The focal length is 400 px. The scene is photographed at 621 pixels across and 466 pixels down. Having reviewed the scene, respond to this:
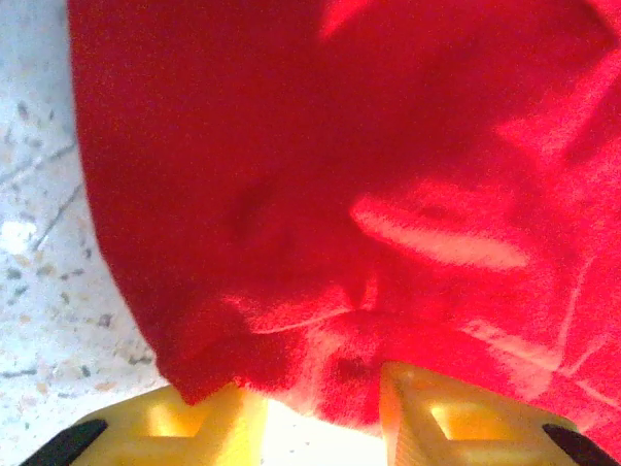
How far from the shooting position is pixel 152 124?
2.91 inches

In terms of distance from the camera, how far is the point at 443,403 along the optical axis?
70 mm

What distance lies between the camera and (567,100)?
0.300 ft

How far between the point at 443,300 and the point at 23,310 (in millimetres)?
94

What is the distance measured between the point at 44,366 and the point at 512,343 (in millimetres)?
115

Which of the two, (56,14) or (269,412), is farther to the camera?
(269,412)

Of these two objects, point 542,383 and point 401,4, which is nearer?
point 401,4

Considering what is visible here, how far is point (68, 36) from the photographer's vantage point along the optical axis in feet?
0.22

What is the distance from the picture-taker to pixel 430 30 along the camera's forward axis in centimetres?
8.1

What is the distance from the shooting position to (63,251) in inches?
3.13

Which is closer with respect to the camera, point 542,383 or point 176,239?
point 176,239

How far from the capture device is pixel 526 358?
112 millimetres

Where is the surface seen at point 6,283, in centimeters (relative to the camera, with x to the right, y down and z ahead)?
(-6.0, 1.0, 7.9)

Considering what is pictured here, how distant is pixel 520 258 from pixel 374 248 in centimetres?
3.9

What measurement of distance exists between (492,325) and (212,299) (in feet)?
0.24

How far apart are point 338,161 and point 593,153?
0.07 meters

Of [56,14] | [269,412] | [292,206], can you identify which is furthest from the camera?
[269,412]

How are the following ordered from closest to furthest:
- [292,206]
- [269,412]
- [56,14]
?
[56,14] → [292,206] → [269,412]

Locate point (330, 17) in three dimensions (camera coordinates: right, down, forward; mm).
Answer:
(4, -41, 75)

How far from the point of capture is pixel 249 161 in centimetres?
8.1

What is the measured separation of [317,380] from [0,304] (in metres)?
0.07

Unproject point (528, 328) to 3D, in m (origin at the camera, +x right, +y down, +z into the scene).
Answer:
(0.059, 0.026, 0.106)

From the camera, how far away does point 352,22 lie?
0.253 ft
